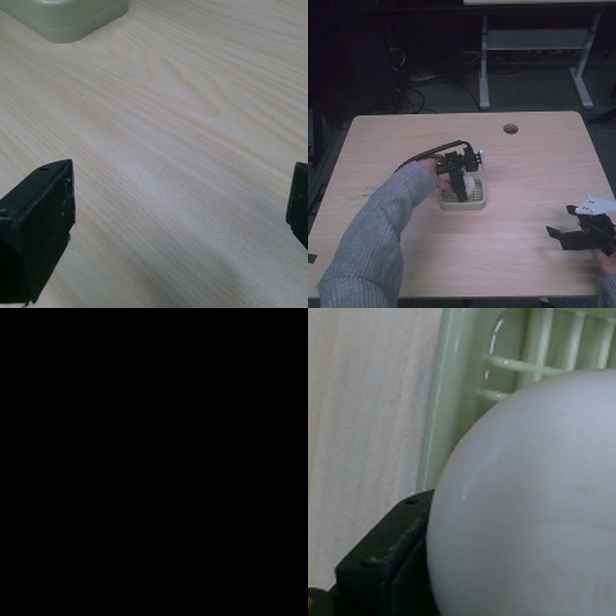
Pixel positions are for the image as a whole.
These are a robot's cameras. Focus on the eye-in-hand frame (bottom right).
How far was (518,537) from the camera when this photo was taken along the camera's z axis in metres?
0.067

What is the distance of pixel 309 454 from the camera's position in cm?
15.5

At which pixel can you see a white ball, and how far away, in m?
(607, 547), 0.063 m

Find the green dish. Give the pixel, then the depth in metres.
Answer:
(467, 376), 0.113 metres

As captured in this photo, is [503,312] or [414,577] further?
[503,312]

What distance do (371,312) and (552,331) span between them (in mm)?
61

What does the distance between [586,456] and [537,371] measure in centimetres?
6.0

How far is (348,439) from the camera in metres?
0.151

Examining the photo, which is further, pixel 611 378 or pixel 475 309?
pixel 475 309

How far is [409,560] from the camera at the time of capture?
7.7 centimetres

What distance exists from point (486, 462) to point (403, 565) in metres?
0.024

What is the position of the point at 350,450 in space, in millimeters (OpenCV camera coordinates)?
(-36, -3, 152)

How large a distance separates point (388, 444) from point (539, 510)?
92 mm

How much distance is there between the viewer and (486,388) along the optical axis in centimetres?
12.1

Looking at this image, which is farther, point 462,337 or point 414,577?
point 462,337

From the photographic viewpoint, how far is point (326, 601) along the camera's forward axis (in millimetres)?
71

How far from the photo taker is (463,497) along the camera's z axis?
0.233 ft

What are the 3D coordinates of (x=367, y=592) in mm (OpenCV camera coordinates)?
(-15, 21, 70)

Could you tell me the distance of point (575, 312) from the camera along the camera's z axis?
111mm
